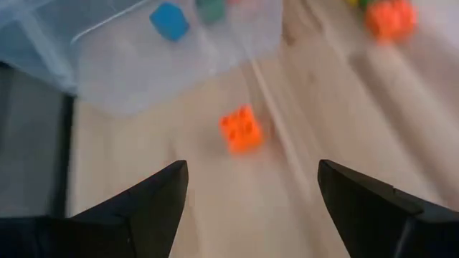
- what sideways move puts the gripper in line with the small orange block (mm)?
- The horizontal offset in the image from the tool tip to the small orange block is 4 mm left.
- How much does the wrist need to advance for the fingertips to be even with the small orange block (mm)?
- Looking down the gripper's axis, the fingertips are behind the small orange block by 100 mm.
